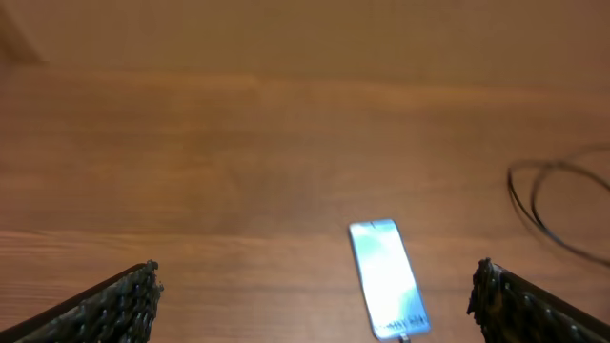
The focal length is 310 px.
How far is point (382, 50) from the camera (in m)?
0.636
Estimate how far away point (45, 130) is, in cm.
55.5
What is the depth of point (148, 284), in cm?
8.7
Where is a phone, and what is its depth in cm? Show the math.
Location: (393, 296)
Endpoints: (361, 285), (412, 272)
Span in pixels = √((412 - 361)² + (285 - 272)²) = 53 px
Real span ≈ 7.8 cm
Distance from the camera = focal length · real span / span in pixels = 310 · 7.8 / 53 = 45.6 cm
